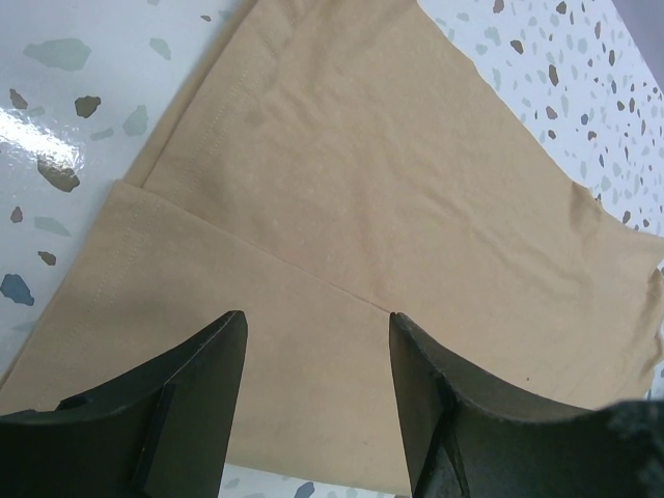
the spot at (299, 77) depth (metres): 0.25
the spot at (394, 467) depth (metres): 0.30
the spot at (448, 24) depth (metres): 0.32
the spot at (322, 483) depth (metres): 0.26
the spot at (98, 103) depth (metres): 0.19
